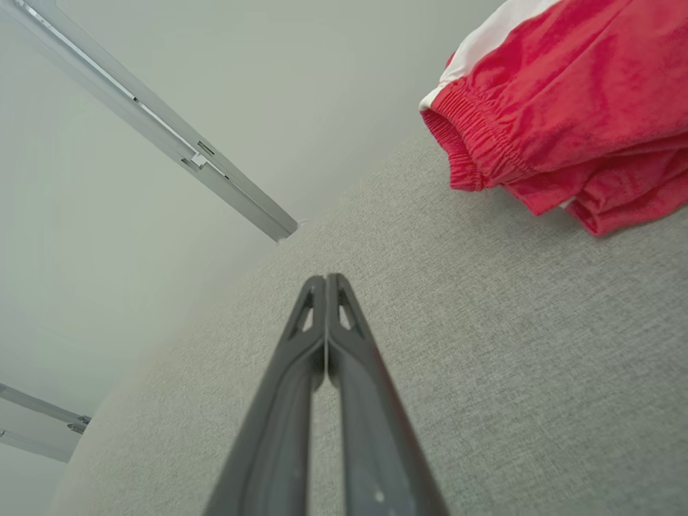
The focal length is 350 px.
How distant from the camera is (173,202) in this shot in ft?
2.36

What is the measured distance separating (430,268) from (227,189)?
1.909 ft

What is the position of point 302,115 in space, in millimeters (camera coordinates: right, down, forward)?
(-77, -265, 649)

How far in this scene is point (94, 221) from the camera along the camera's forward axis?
0.72 m

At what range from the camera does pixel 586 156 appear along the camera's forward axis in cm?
15.9

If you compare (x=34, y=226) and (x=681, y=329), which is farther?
(x=34, y=226)

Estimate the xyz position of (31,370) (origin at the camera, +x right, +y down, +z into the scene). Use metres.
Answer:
(-0.939, 0.340, 0.961)

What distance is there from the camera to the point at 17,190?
2.151ft

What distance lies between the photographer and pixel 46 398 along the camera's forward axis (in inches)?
40.97

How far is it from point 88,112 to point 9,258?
0.44 metres

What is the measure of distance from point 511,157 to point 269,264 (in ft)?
1.06

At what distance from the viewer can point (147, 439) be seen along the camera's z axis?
0.36 m

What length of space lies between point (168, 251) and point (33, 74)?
407 mm

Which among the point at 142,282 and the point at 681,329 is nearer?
the point at 681,329

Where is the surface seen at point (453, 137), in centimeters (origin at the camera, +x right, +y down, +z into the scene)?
(6.9, -7.7, 23.1)

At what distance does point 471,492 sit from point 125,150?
752mm

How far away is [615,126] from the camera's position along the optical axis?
15.0cm

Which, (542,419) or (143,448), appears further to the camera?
(143,448)

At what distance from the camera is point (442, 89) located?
21.6 centimetres

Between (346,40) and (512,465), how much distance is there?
2.063 feet

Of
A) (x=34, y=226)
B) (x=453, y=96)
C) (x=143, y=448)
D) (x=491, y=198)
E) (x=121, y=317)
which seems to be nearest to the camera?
(x=453, y=96)

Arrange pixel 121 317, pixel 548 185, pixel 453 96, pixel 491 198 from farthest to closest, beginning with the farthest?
pixel 121 317 > pixel 491 198 > pixel 453 96 > pixel 548 185

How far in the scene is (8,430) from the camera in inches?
37.03
